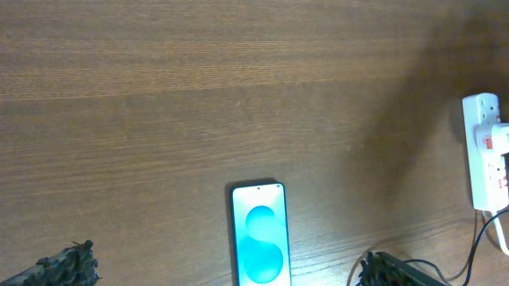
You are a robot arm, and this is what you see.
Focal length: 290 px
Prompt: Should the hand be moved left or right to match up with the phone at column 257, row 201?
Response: right

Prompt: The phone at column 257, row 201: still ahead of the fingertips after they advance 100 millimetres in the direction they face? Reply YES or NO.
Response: YES

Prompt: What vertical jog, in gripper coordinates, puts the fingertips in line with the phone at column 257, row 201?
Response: down by 139 millimetres

